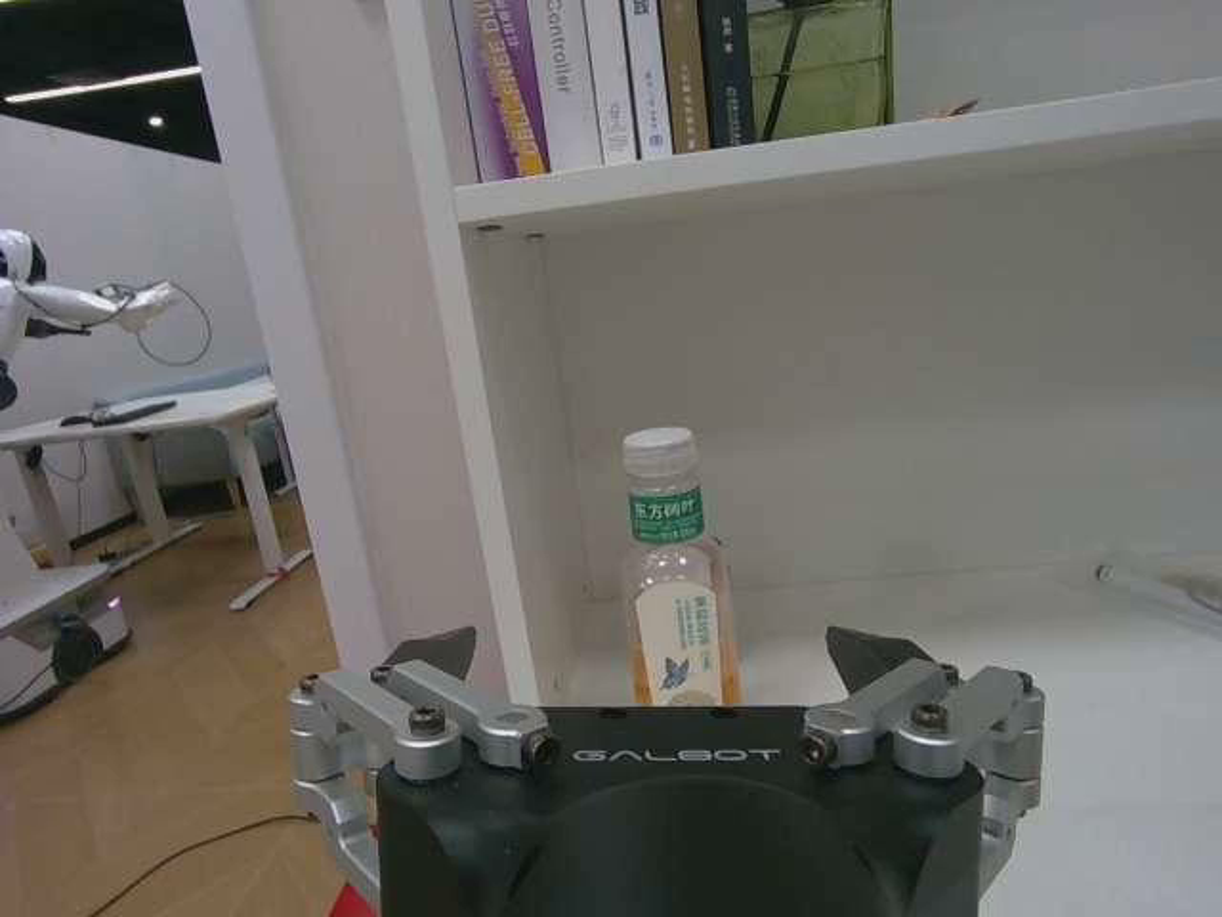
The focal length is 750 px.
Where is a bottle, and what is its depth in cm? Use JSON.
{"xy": [676, 574], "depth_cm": 40.7}
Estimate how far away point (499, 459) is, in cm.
42.2
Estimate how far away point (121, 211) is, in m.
4.032
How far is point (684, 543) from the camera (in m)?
0.411
